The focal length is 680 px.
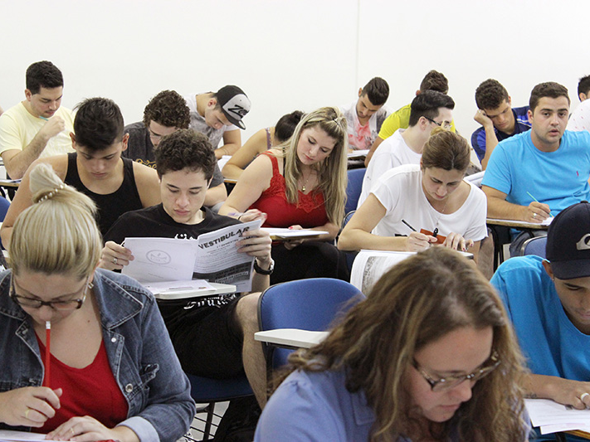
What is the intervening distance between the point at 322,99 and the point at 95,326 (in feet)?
20.0

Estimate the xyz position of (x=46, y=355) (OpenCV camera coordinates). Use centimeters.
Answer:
(-50, 27, 135)

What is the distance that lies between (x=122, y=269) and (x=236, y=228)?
0.39m

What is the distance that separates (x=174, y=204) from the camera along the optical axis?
2314 mm

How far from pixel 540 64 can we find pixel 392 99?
1.92m

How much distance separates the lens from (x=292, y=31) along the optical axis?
23.0 feet

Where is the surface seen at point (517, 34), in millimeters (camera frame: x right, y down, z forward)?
(2610, -2192, 7994)

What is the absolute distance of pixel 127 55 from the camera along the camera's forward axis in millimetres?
6142

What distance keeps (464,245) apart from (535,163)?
126 cm

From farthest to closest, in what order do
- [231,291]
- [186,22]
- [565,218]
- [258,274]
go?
1. [186,22]
2. [258,274]
3. [231,291]
4. [565,218]

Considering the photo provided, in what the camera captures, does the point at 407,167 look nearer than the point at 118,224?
No

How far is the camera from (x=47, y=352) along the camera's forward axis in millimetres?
1334

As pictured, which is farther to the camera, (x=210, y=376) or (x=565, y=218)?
(x=210, y=376)

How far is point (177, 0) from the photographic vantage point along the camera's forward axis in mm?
6391

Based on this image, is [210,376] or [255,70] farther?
[255,70]

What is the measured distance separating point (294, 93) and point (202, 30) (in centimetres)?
115

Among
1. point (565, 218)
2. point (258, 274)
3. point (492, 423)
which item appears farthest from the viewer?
point (258, 274)

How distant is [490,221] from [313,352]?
2571 mm

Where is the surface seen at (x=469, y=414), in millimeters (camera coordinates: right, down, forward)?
(277, 307, 1082)

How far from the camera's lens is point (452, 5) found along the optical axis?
7798mm

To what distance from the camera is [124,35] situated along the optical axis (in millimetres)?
6119

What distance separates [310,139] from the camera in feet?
10.5

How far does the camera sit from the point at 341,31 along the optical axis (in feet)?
24.1
